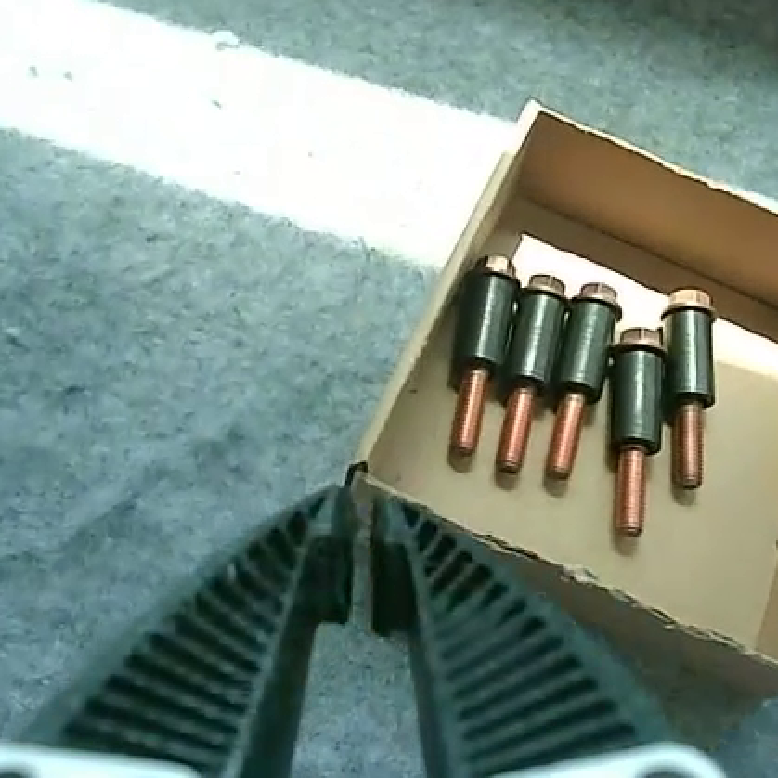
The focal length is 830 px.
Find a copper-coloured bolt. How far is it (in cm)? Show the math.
Pixel: (513, 431)
Opposite edges: (505, 472), (549, 275)
Apparent size = √((549 − 505)² + (472 − 275)²) = 202 px
True size ≈ 7.4 cm
Distance = focal length × true size ÷ apparent size = 830 × 7.4 ÷ 202 = 30.4 cm
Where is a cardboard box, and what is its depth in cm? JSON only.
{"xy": [676, 216], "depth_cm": 31.9}
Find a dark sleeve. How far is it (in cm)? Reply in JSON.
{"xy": [531, 337], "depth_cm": 29.6}
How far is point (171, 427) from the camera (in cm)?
28.0
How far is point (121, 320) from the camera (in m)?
0.293
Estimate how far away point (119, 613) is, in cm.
25.2
